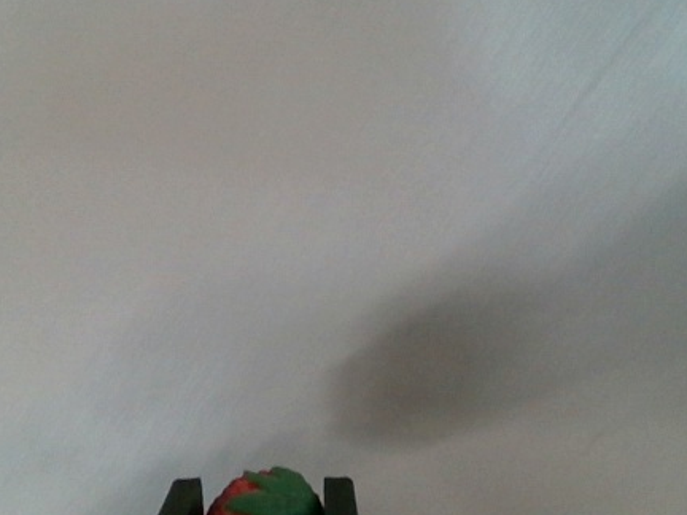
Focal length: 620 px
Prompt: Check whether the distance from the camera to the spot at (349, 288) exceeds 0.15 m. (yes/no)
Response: Yes.

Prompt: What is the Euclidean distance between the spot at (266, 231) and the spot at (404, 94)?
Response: It comes to 0.062 m.

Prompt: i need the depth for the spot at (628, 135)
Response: Close to 0.186 m.

